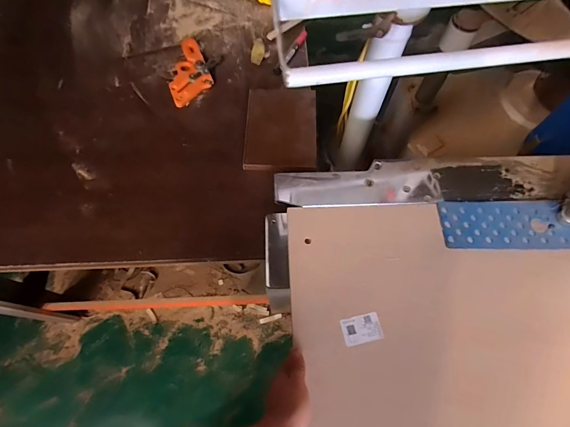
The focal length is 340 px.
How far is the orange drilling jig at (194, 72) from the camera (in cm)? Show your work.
Endpoints: (182, 41), (201, 93)
Physical span ≈ 12.4 cm
Apparent span = √((201 - 182)² + (93 - 41)²) = 55 px
Depth = focal length × physical span / apparent span = 340 × 12.4 / 55 = 76.7 cm
